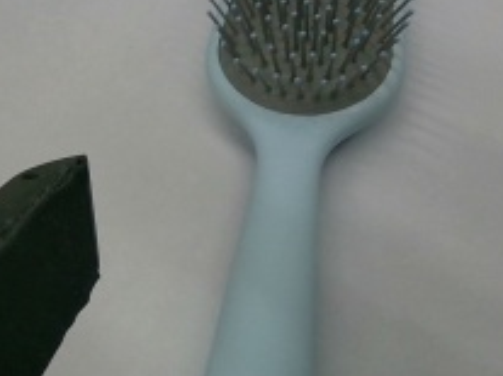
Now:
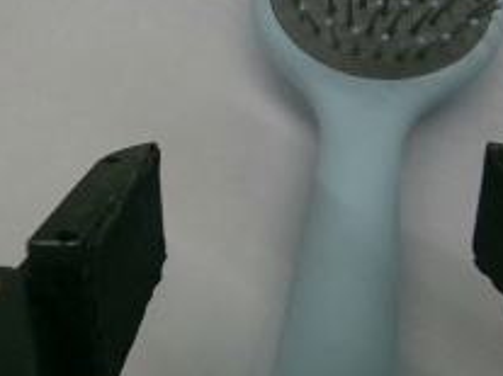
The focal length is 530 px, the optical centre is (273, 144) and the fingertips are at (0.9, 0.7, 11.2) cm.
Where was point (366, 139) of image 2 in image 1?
[293, 163]
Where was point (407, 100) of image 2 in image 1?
[324, 131]
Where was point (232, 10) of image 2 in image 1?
[192, 69]
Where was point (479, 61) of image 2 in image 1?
[383, 99]
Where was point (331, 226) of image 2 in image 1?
[263, 233]
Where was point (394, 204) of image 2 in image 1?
[315, 216]
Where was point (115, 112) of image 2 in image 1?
[96, 151]
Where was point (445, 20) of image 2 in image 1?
[352, 67]
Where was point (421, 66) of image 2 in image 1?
[335, 104]
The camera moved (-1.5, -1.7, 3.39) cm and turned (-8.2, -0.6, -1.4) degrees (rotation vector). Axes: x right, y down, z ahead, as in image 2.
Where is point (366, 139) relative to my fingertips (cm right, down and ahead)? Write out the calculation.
In image 1: (293, 163)
Lens distortion: small
Without the rotation = (293, 163) rotated by (8.2, 0.6, 1.4) degrees = (299, 87)
Disparity in x = 299 - 366 = -67 px
Pixels from centre = 299 - 273 = 26 px
Depth = (focal length * move right - pixels from centre * move ahead) / disparity = (530 * (-1.5) - 26 * 3.39) / (-67) = (-795 - 88.14) / (-67) = -883.14 / (-67) = 13.2 cm
Right of the camera = (x - centre x) * depth / focal length = (366 - 273) * 13.2 / 530 = 2.3 cm
Down from the camera = (y - centre y) * depth / focal length = (139 - 144) * 13.2 / 530 = -0.1 cm
Offset = (right, down, depth) - fingertips = (2.3, -0.1, 13.2) - (0.9, 0.7, 11.2) = (1.4, -0.8, 2.0) cm
Between the fingers? no
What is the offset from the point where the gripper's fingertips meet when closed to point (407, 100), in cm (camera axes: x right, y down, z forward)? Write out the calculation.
In image 1: (324, 131)
Lens distortion: small
Without the rotation = (324, 131) rotated by (8.2, 0.6, 1.4) degrees = (332, 56)
Disparity in x = 332 - 407 = -75 px
Pixels from centre = 332 - 273 = 59 px
Depth = (focal length * move right - pixels from centre * move ahead) / disparity = (530 * (-1.5) - 59 * 3.39) / (-75) = (-795 - 200.01) / (-75) = -995.01 / (-75) = 13.3 cm
Right of the camera = (x - centre x) * depth / focal length = (407 - 273) * 13.3 / 530 = 3.4 cm
Down from the camera = (y - centre y) * depth / focal length = (100 - 144) * 13.3 / 530 = -1.1 cm
Offset = (right, down, depth) - fingertips = (3.4, -1.1, 13.3) - (0.9, 0.7, 11.2) = (2.5, -1.8, 2.1) cm
Between the fingers? no
